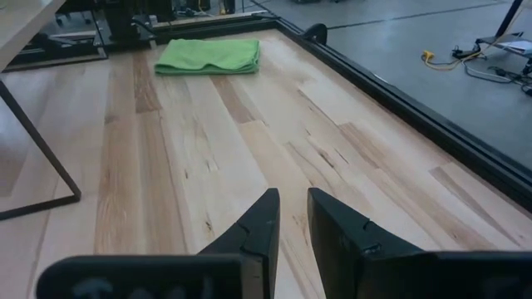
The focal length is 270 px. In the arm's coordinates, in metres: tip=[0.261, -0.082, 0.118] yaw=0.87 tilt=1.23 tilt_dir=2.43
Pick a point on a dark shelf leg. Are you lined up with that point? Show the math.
Dark shelf leg: pixel (56, 203)
Spot straight below the gripper: below the image
Gap right in the image ≈ -0.226 m
Gap up in the image ≈ 0.105 m
Image right, in the arm's axes = (cos(yaw), sin(yaw)) = (cos(0.87), sin(0.87)) = (0.645, 0.764)
Image up, in the arm's axes = (-sin(yaw), cos(yaw)) = (-0.764, 0.645)
Move = gap right × image right + gap up × image up = -0.226 × (0.645, 0.764) + 0.105 × (-0.764, 0.645) = (-0.226, -0.105) m
New position = tip + move = (0.261, -0.082) + (-0.226, -0.105) = (0.035, -0.187) m
Length of the move = √((-0.226)² + (-0.105)²) = 0.249 m
Lined up (within 0.02 m)? 0.249 ≥ 0.02, so no
